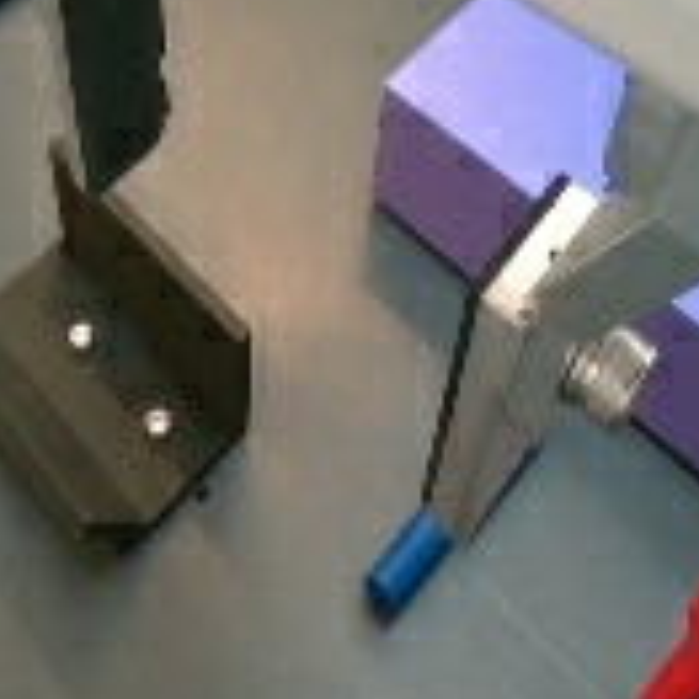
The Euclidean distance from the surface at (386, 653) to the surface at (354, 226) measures 0.171 m.
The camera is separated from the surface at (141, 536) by 0.322 m.
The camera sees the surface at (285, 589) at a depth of 0.321 m.
